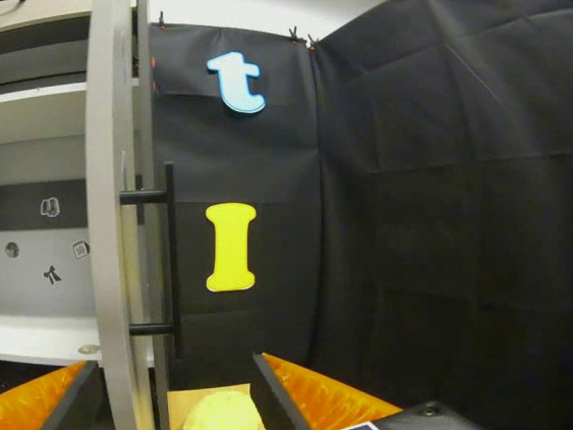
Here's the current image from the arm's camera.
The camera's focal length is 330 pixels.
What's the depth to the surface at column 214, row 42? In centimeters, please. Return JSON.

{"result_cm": 100.6}

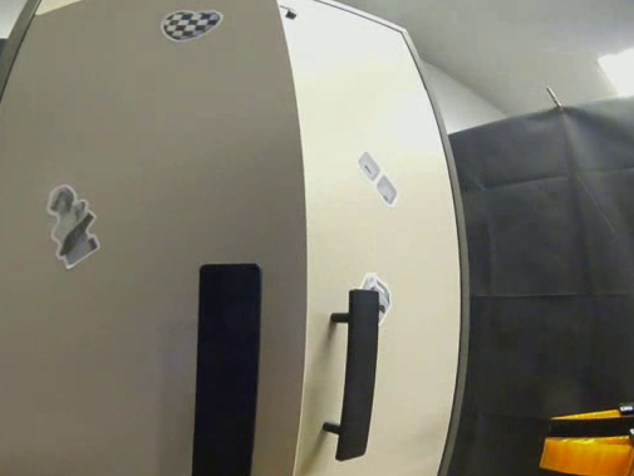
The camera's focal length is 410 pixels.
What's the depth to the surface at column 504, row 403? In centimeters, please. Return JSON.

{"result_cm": 82.5}

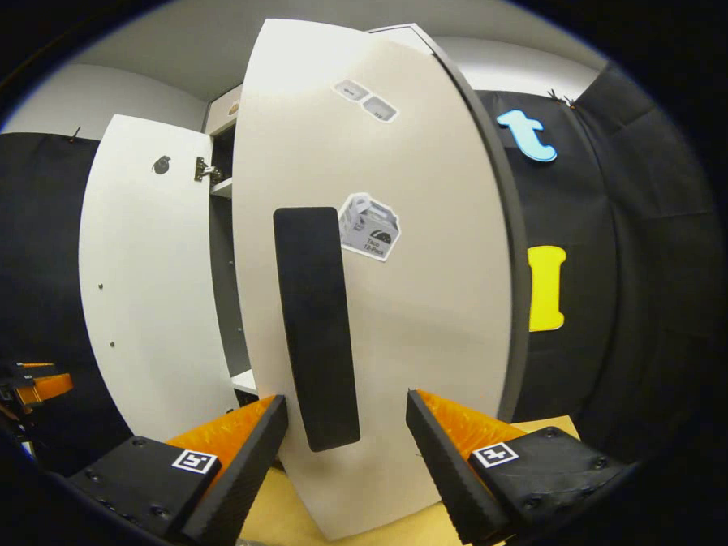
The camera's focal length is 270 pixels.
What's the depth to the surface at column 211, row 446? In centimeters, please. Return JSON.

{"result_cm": 7.0}

